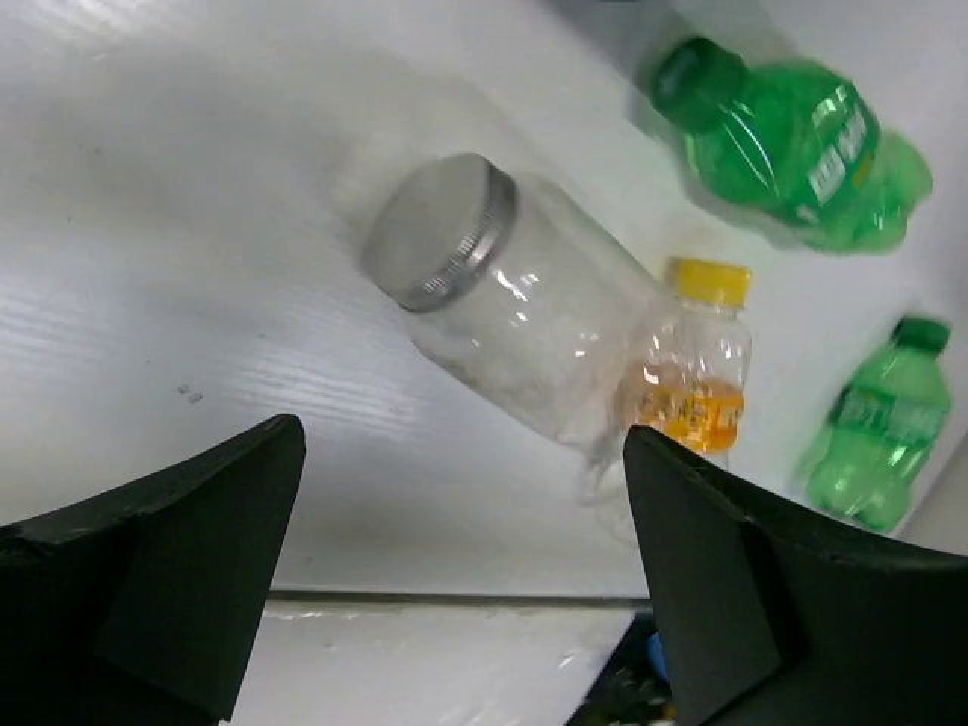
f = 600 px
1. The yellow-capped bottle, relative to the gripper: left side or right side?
right
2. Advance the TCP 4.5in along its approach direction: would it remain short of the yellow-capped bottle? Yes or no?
no
